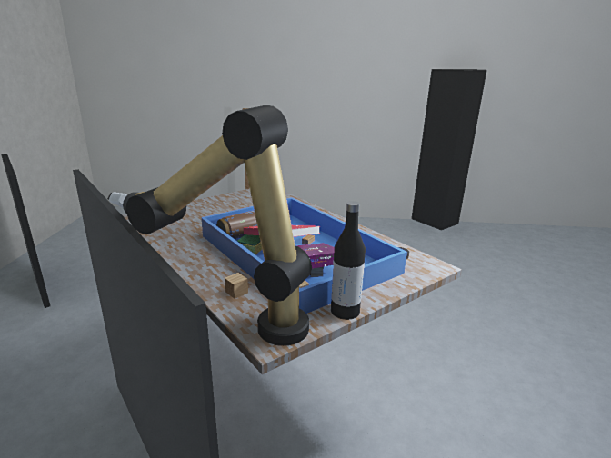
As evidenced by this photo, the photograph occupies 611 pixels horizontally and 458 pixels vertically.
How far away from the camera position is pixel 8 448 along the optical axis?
161.4 centimetres

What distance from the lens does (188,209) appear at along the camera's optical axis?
1.749 meters

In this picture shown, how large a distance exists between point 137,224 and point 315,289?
1.534 feet

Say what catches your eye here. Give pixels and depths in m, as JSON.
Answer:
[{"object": "cube", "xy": [236, 285], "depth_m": 1.118}, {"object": "bottle", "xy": [348, 267], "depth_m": 0.997}, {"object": "jar", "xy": [236, 224], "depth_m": 1.431}]

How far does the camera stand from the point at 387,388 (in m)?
2.002

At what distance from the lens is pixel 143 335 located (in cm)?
115.7

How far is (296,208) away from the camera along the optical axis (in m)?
1.661

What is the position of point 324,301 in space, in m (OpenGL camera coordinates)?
(0.049, -0.192, -1.101)

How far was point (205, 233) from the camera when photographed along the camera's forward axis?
1.473 metres

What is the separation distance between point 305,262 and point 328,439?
1.126m

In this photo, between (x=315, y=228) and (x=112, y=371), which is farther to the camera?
(x=112, y=371)

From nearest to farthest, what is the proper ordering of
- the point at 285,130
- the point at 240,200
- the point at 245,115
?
the point at 245,115, the point at 285,130, the point at 240,200

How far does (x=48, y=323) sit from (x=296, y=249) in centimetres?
212.7

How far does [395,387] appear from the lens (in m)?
2.009

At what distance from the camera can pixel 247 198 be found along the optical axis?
1.894 meters

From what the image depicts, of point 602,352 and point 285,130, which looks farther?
point 602,352

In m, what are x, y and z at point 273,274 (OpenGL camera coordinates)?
(-0.070, -0.099, -0.892)

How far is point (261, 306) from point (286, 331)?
0.553 feet
